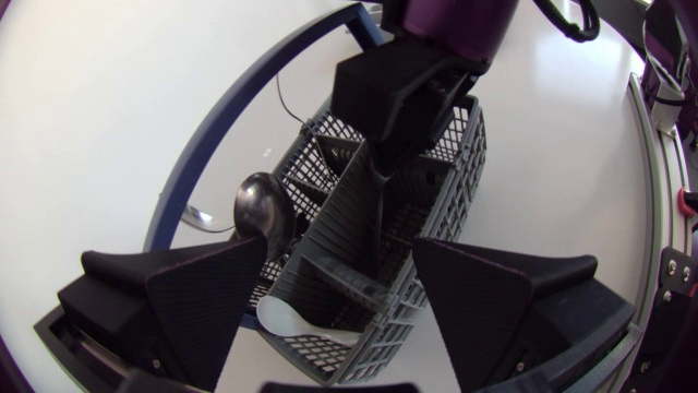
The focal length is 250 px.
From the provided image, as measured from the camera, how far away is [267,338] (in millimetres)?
133

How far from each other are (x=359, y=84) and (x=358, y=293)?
12.7cm

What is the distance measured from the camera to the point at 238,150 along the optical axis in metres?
0.55

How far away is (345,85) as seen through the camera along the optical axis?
72 millimetres

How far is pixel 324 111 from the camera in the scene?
0.800 feet

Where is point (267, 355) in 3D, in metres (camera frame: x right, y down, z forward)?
(-0.089, 0.221, 0.242)

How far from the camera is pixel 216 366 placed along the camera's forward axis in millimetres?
56

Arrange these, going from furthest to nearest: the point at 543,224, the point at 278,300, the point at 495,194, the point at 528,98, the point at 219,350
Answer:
the point at 528,98 → the point at 495,194 → the point at 543,224 → the point at 278,300 → the point at 219,350

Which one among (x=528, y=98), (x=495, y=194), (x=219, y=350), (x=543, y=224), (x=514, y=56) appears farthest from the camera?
(x=514, y=56)

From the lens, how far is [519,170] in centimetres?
22.3

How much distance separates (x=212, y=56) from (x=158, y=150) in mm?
295

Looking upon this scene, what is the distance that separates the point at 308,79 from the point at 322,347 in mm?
564

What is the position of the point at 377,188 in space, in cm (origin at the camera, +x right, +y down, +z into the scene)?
(3.1, 0.8, 19.4)

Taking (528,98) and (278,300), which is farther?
(528,98)

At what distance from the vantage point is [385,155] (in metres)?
0.14

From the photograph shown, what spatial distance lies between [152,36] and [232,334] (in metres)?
0.70

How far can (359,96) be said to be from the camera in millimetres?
71

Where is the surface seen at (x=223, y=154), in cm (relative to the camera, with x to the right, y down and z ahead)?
(-29.3, -6.0, 57.7)

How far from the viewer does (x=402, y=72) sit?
0.233 ft

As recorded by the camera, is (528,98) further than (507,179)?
Yes

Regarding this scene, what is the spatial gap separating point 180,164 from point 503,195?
277 mm

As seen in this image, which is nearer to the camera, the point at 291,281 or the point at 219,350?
the point at 219,350

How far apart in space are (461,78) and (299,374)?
30.9cm
